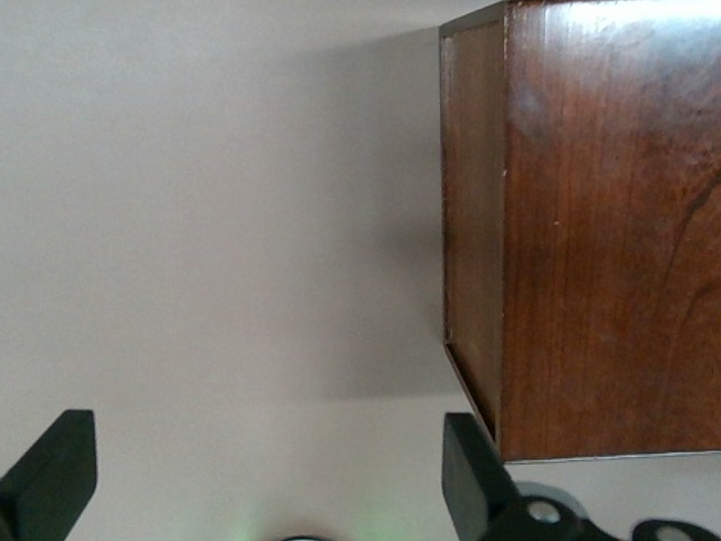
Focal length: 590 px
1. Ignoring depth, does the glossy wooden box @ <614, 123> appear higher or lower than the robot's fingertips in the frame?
The glossy wooden box @ <614, 123> is higher in the frame.
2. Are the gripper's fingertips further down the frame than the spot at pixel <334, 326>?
Yes.
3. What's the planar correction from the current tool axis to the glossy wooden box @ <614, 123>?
To center the glossy wooden box @ <614, 123> on the tool axis, the gripper moves 8.6 inches to the right and 4.2 inches up.
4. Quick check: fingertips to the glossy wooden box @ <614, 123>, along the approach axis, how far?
Still 9.6 inches.
